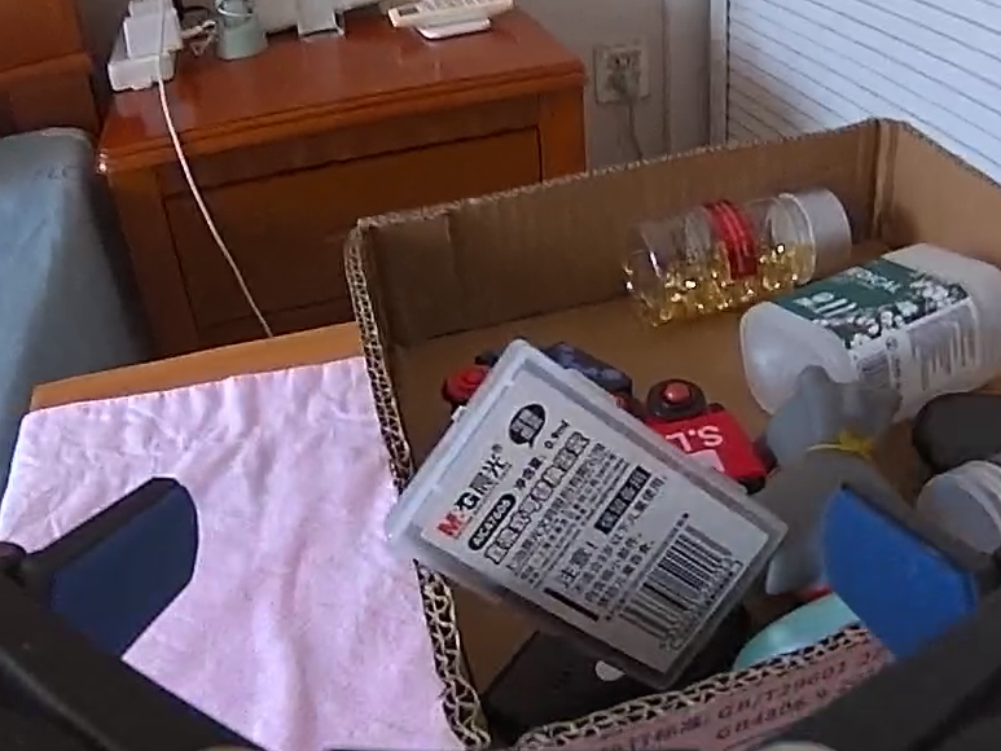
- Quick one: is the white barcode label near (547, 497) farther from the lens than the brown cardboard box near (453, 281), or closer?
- Closer
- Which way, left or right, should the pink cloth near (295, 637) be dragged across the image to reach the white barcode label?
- Right
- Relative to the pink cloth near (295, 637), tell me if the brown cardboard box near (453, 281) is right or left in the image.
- Right
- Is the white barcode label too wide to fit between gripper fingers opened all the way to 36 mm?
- Yes
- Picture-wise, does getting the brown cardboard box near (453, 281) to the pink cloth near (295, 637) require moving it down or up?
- Down
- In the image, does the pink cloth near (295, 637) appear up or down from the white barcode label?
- Down
